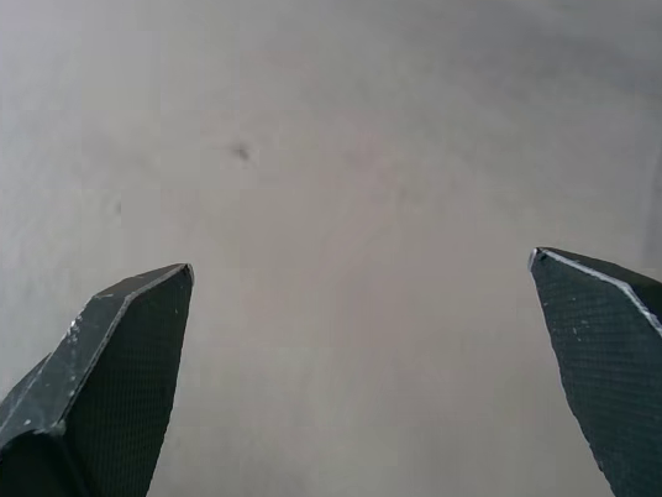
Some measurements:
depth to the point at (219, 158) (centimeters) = 19.3
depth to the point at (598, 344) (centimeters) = 8.0
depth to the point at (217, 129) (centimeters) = 20.5
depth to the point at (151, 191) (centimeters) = 17.5
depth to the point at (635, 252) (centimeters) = 19.5
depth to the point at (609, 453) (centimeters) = 7.6
